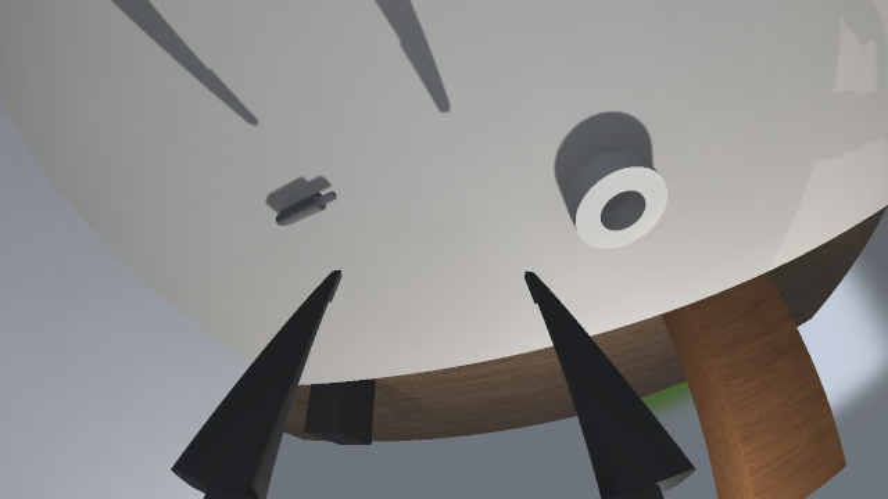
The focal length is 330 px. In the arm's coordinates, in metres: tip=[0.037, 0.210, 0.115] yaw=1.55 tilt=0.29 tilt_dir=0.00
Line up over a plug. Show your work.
Plug: at (304, 208)
Going straight down, the gripper lands at: (433, 208)
Gap right in the picture ≈ -0.077 m
Gap up in the picture ≈ 0.009 m
Picture right, in the arm's axes = (cos(yaw), sin(yaw)) = (cos(1.55), sin(1.55)) = (0.021, 1.000)
Picture up, in the arm's axes = (-sin(yaw), cos(yaw)) = (-1.000, 0.021)
Move = gap right × picture right + gap up × picture up = -0.077 × (0.021, 1.000) + 0.009 × (-1.000, 0.021) = (-0.011, -0.077) m
Target = tip + move = (0.037, 0.210) + (-0.011, -0.077) = (0.026, 0.133) m
Distance to move = √((-0.011)² + (-0.077)²) = 0.078 m
Lined up already (within 0.02 m)? 0.078 ≥ 0.02, so no
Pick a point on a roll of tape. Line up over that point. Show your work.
Roll of tape: at (604, 185)
Going straight down, the gripper lands at: (433, 208)
Gap right in the picture ≈ 0.094 m
Gap up in the picture ≈ 0.035 m
Picture right, in the arm's axes = (cos(yaw), sin(yaw)) = (cos(1.55), sin(1.55)) = (0.021, 1.000)
Picture up, in the arm's axes = (-sin(yaw), cos(yaw)) = (-1.000, 0.021)
Move = gap right × picture right + gap up × picture up = 0.094 × (0.021, 1.000) + 0.035 × (-1.000, 0.021) = (-0.033, 0.095) m
Target = tip + move = (0.037, 0.210) + (-0.033, 0.095) = (0.004, 0.305) m
Distance to move = √((-0.033)² + 0.095²) = 0.101 m
Lined up already (within 0.02 m)? 0.101 ≥ 0.02, so no
